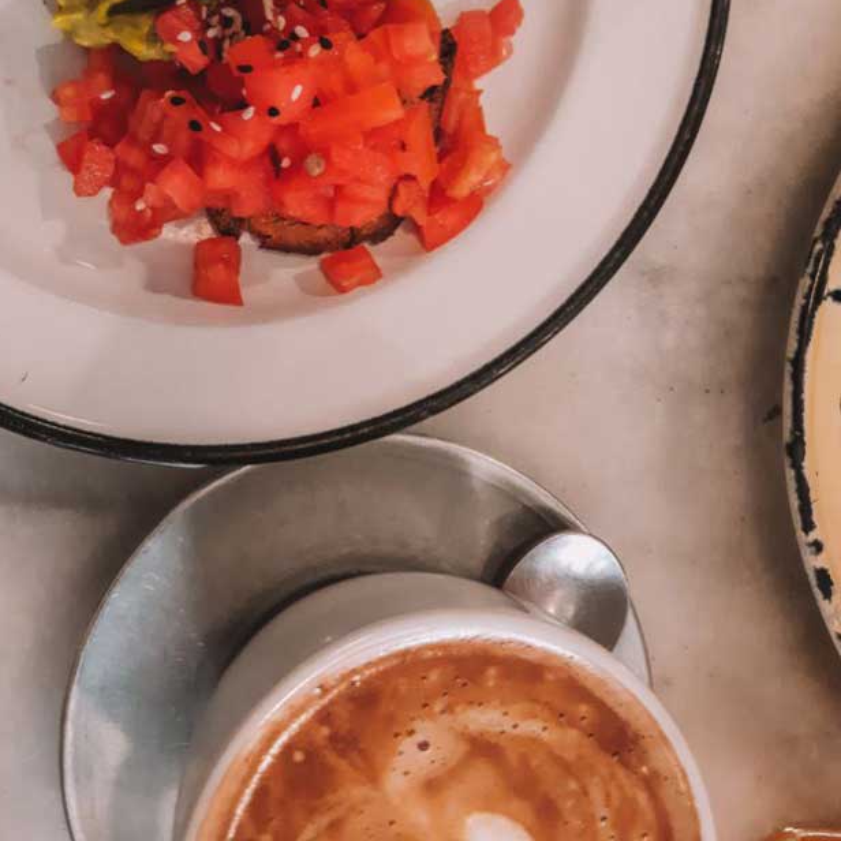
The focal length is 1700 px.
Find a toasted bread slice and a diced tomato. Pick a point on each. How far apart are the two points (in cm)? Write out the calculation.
Toasted bread slice: at (264, 227), depth ≈ 39.8 cm
Diced tomato: at (352, 115), depth ≈ 37.2 cm
Offset in the image plane ≈ 3.1 cm
Depth offset = 39.8 - 37.2 = 2.6 cm
Straight-line distance = sqrt(offset in the image plane^2 + depth offset^2) = sqrt(3.1^2 + 2.6^2) = 4.0 cm
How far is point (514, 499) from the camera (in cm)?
39.7
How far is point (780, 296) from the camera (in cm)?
42.5
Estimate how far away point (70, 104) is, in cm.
39.1
